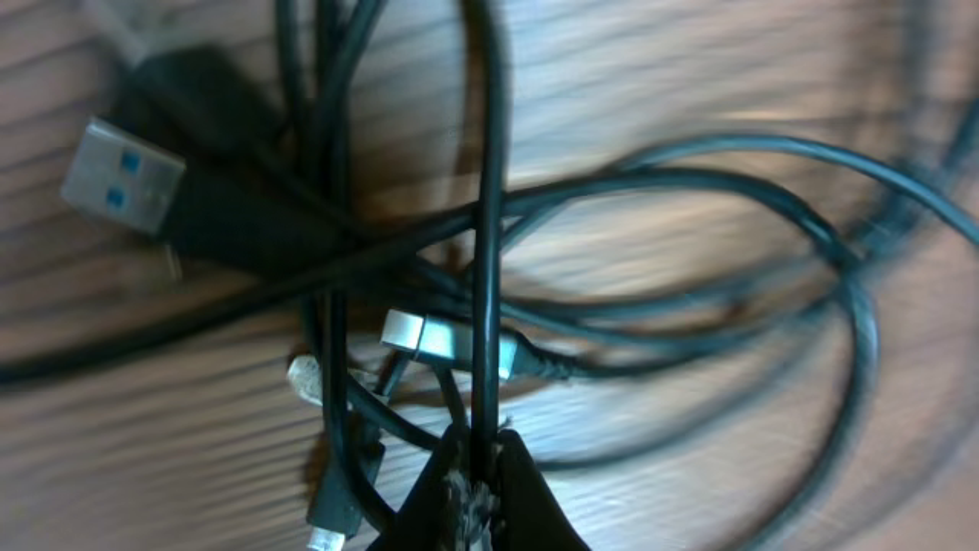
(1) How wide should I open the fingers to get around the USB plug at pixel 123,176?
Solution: roughly 0.7 inches
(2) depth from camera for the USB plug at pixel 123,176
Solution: roughly 3.5 inches
